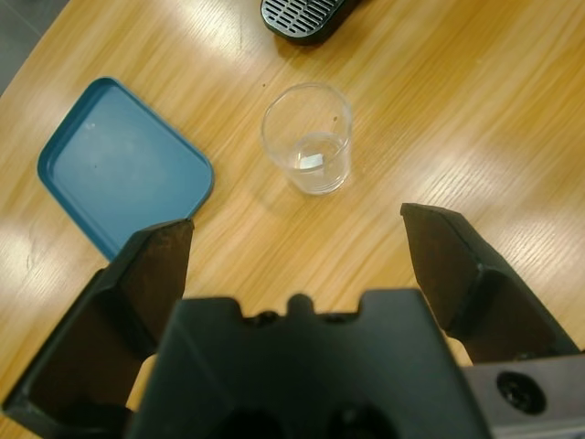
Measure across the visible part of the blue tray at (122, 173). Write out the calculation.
Physical size: about 17.2 cm
Edges: (78, 223), (164, 123)
Apparent size = sqrt((164 - 78)^2 + (223 - 123)^2) = 132 px
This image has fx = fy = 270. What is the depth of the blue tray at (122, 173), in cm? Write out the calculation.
Depth = focal length * physical size / apparent size = 270 * 17.2 / 132 = 35.2 cm
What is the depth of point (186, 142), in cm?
32.0
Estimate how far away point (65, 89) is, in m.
0.380
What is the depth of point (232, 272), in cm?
30.4
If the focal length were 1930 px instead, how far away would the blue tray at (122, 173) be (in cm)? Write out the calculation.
Depth = focal length * physical size / apparent size = 1930 * 17.2 / 132 = 251.5 cm
